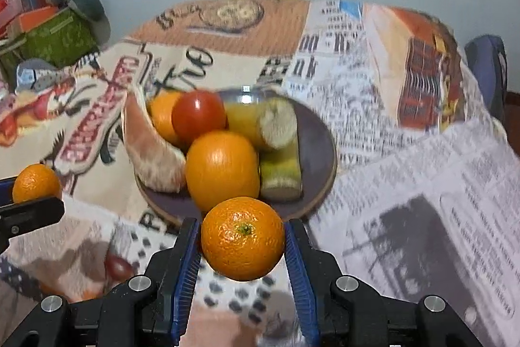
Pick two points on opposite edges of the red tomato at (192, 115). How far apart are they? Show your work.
Real span ≈ 4.7 cm
Opposite edges: (172, 125), (222, 102)
Span in the image = √((222 − 172)² + (125 − 102)²) = 55 px
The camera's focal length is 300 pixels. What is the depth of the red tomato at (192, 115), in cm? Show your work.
Depth = focal length × real span ÷ span in the image = 300 × 4.7 ÷ 55 = 25.6 cm
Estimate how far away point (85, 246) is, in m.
0.235
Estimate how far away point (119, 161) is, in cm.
30.6
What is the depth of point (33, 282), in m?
0.208
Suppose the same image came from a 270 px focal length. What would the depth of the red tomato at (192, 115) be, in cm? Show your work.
Depth = focal length × real span ÷ span in the image = 270 × 4.7 ÷ 55 = 23.1 cm
